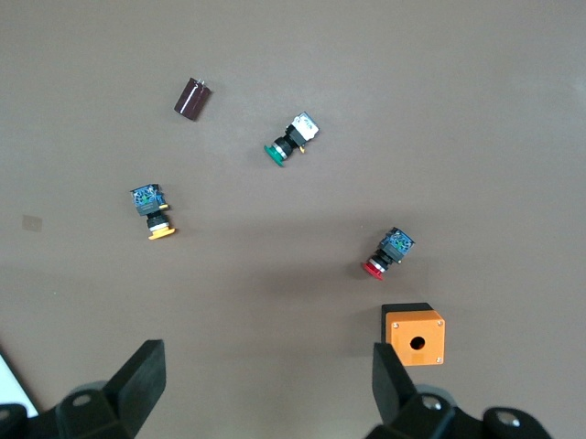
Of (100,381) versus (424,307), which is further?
(100,381)

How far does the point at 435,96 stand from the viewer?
0.510 metres

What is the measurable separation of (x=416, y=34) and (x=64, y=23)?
497 mm

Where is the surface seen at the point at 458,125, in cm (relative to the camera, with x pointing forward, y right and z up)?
(51.6, 23.9, 14.0)

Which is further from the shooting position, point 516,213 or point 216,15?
point 516,213

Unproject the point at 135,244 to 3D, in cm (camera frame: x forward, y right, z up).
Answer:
(55.2, -24.9, -3.7)

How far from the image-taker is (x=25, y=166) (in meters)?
0.532

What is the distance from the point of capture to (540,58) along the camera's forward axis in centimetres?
50.0

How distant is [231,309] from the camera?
569 millimetres

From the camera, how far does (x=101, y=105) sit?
515 millimetres

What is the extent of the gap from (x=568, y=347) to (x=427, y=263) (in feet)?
0.917

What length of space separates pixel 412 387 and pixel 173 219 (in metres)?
0.488

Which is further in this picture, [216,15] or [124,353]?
[124,353]

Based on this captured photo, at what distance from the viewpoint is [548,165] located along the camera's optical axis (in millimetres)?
526

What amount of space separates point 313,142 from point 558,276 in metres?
0.441

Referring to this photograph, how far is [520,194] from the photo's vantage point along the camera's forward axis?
533 millimetres

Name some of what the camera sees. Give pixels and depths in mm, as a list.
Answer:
- orange box [415,334]: 508 mm

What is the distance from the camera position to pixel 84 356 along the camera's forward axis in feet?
1.922
